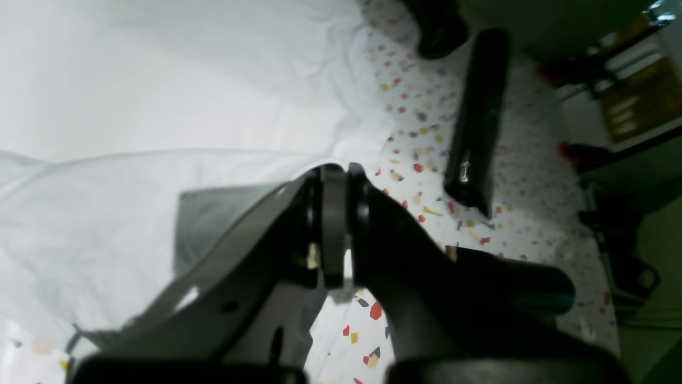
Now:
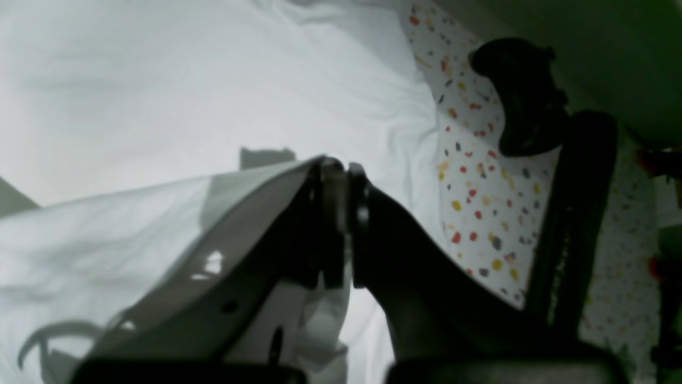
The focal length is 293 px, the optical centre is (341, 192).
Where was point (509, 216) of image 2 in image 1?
[431, 102]
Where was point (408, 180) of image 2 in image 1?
[343, 66]
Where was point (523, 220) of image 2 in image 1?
[443, 105]
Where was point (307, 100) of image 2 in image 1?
[253, 3]
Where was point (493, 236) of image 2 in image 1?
[419, 114]
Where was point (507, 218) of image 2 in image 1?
[429, 103]
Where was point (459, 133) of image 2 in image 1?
[382, 39]
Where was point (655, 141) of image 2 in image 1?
[551, 57]
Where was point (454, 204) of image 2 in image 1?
[384, 88]
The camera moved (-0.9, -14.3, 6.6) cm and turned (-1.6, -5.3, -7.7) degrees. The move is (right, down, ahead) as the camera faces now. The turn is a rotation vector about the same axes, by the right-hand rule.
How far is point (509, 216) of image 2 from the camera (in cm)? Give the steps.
In image 1: (431, 102)
Lens distortion: small
With the camera's turn undone = (431, 102) rotated by (1.6, 5.3, 7.7) degrees = (475, 105)
Disparity in y = 105 - 216 = -111 px
Pixels from centre = 105 - 192 = -87 px
Depth = (focal length * move down - pixels from centre * move ahead) / disparity = (293 * (-14.3) - (-87) * 6.6) / (-111) = (-4189.9 - (-574.2)) / (-111) = -3615.7 / (-111) = 32.6 cm
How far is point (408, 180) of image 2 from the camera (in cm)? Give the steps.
In image 1: (343, 66)
Lens distortion: small
With the camera's turn undone = (343, 66) rotated by (1.6, 5.3, 7.7) degrees = (388, 58)
Disparity in y = 58 - 180 = -122 px
Pixels from centre = 58 - 192 = -134 px
Depth = (focal length * move down - pixels from centre * move ahead) / disparity = (293 * (-14.3) - (-134) * 6.6) / (-122) = (-4189.9 - (-884.4)) / (-122) = -3305.5 / (-122) = 27.1 cm
